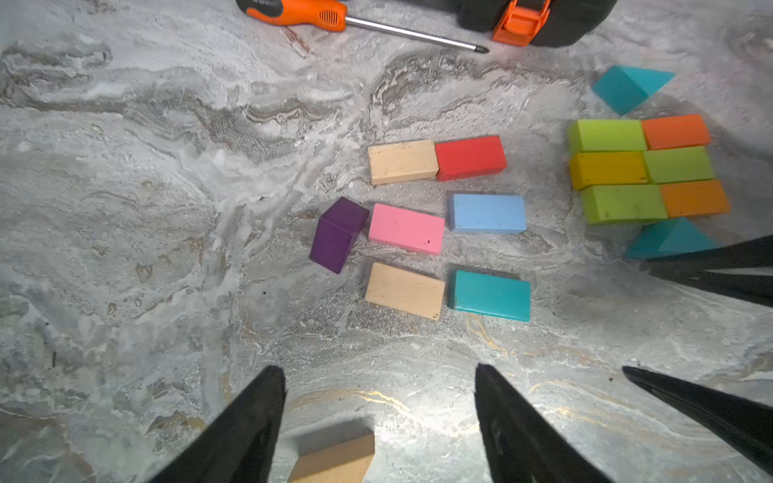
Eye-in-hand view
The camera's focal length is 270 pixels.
1. Where is the pink rectangular brick left-right relative to the gripper fingers, and how far?
right by 2.6 centimeters
2. remaining gripper advance to the pink rectangular brick?
13.6 centimeters
3. How much reach is still needed along the approach axis to get level with the teal building block at pixel [481, 294]?
10.5 centimeters
4. right shift needed to reach the teal building block at pixel [481, 294]?
yep
